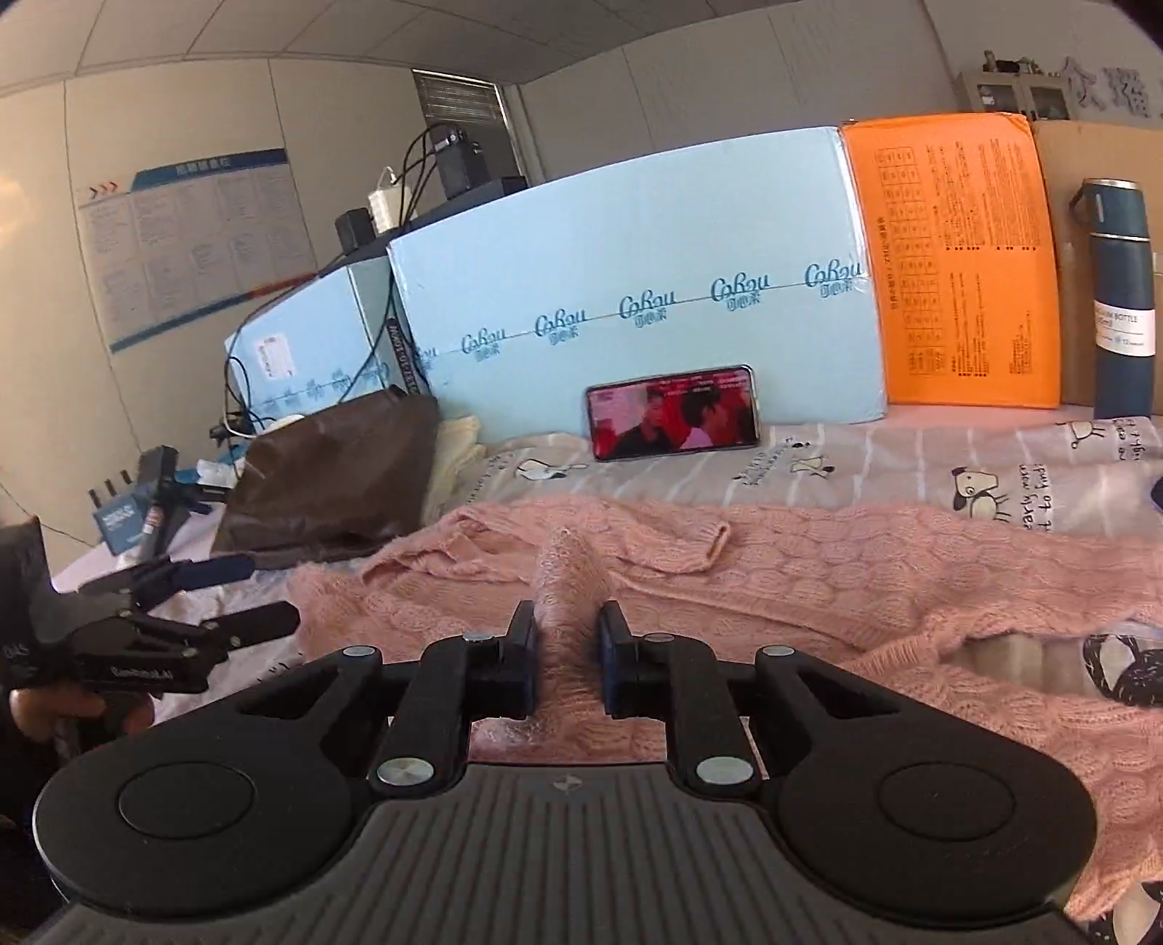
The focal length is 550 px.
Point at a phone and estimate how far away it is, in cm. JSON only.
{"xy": [696, 411], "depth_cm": 48.4}
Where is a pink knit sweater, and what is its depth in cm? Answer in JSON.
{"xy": [878, 592], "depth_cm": 22.1}
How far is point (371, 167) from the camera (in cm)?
262.7
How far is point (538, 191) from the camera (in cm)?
45.6
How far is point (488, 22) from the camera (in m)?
2.419
